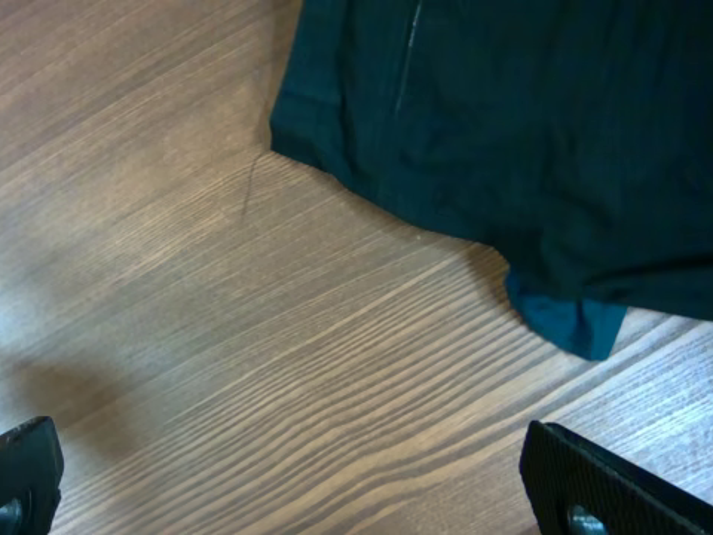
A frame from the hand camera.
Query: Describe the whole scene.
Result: A dark teal piece of fabric lies on a wooden surface with visible grain, filling the upper right of the view. Two black gripper fingers show at the bottom left and bottom right. The wood between them is bare.
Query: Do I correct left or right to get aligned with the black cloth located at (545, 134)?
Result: right
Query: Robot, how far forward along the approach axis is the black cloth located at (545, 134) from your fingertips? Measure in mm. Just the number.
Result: 249
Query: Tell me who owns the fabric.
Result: I can't tell from the photo who owns the fabric.
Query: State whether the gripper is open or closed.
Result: The gripper is open, with its two fingers well apart.
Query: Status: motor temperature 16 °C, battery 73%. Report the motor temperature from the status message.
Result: 16 °C
